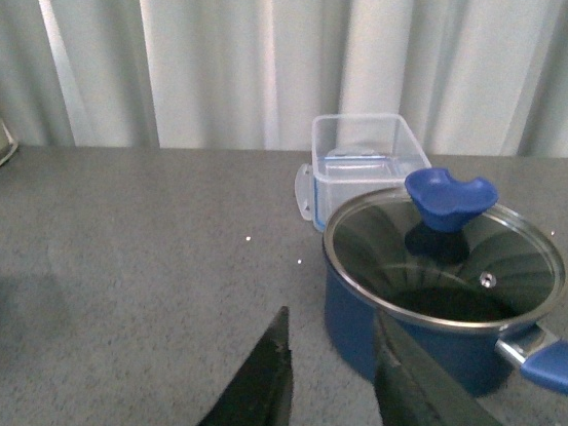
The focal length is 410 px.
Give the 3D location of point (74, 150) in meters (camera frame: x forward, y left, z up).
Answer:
(0.707, 0.360, 0.108)

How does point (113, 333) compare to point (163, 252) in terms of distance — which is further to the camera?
point (163, 252)

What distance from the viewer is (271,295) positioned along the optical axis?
0.39 m

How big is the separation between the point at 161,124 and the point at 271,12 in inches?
9.98

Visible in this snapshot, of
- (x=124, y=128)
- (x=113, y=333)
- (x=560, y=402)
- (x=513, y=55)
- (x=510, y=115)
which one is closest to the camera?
(x=560, y=402)

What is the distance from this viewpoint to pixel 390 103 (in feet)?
2.05

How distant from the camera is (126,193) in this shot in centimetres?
57.2

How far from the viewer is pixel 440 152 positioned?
2.239 ft

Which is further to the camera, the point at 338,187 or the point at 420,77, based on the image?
the point at 420,77

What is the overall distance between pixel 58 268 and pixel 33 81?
0.41 meters

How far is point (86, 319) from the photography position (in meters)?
0.36

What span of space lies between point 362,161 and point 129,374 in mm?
452

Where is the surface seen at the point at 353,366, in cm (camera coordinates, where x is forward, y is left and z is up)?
(30.9, -5.4, -11.8)

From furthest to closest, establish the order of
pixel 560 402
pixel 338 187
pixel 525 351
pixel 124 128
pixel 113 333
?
pixel 124 128, pixel 338 187, pixel 113 333, pixel 560 402, pixel 525 351

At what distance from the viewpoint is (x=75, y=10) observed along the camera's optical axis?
1.964 feet

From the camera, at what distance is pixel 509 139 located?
666 mm

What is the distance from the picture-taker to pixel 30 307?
0.38 metres

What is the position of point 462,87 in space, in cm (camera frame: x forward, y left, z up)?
(61.7, -27.0, 18.9)

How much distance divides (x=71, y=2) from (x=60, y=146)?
0.24 m

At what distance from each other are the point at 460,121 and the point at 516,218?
36.5 centimetres

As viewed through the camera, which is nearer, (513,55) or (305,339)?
(305,339)

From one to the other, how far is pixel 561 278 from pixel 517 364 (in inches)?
2.82

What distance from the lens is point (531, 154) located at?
0.71 m
